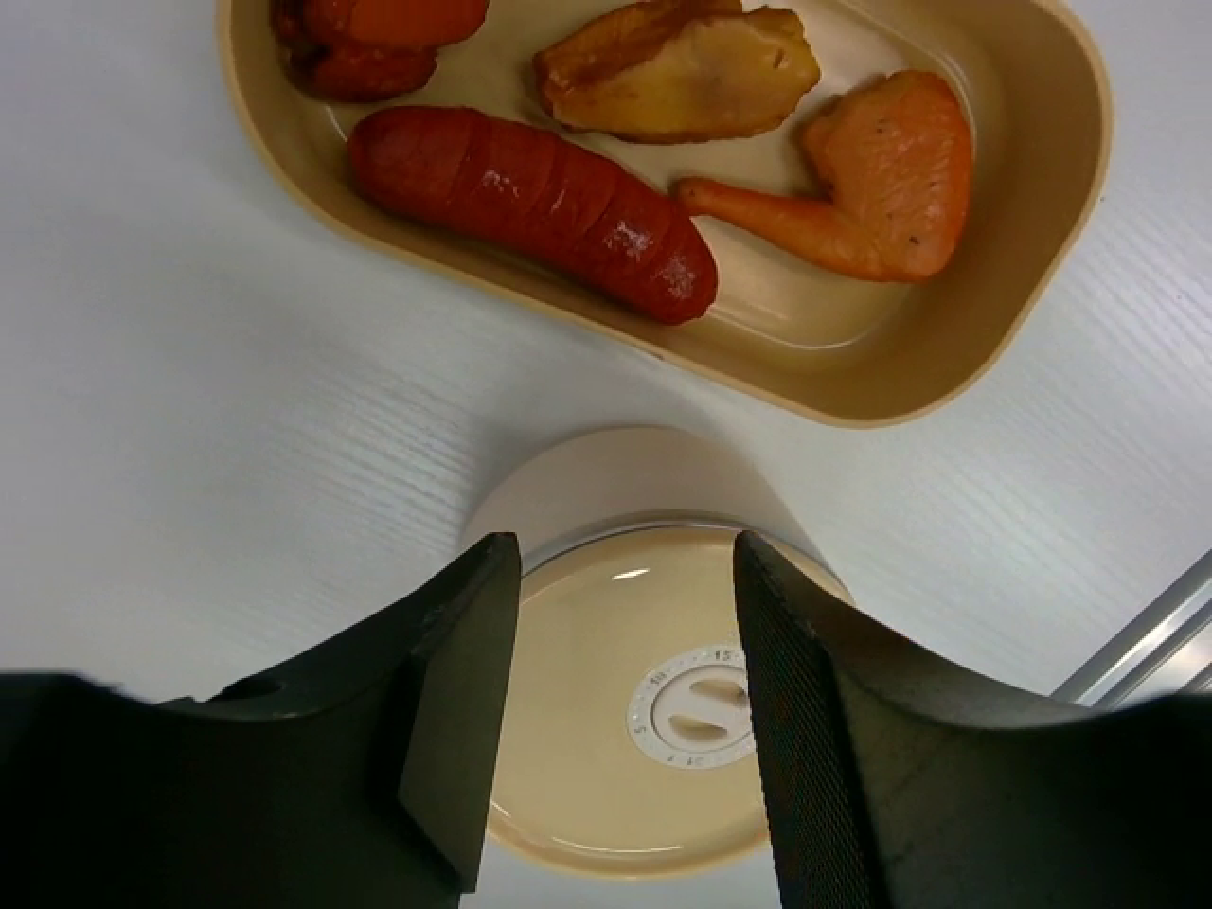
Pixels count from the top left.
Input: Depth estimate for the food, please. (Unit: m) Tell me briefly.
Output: 0.167 meters, roughly.
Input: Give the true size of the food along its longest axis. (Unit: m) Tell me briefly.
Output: About 0.091 meters.
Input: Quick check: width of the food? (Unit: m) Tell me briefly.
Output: Looks like 0.028 meters.
